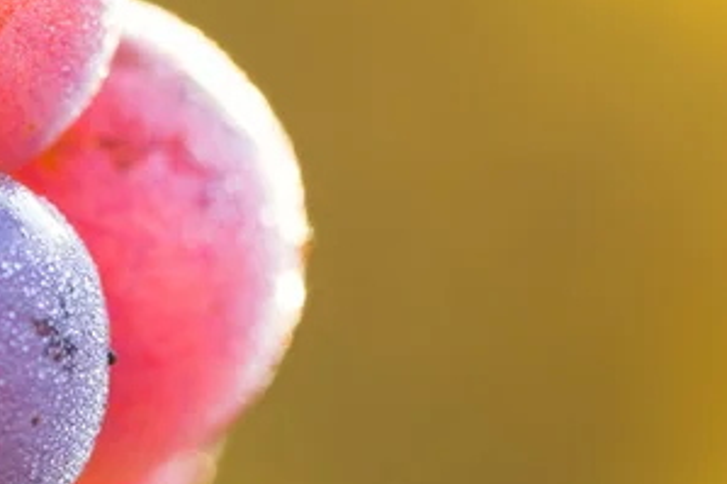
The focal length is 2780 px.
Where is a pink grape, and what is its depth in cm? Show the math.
Pixel: (183, 237)
Edges: (168, 13), (188, 446)
Size in pixels = sqrt((188 - 168)^2 + (446 - 13)^2) = 433 px
Physical size: about 1.4 cm
Depth = focal length * physical size / size in pixels = 2780 * 1.4 / 433 = 9.0 cm
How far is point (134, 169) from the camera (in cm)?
8.8
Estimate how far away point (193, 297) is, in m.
0.09
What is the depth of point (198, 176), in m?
0.09
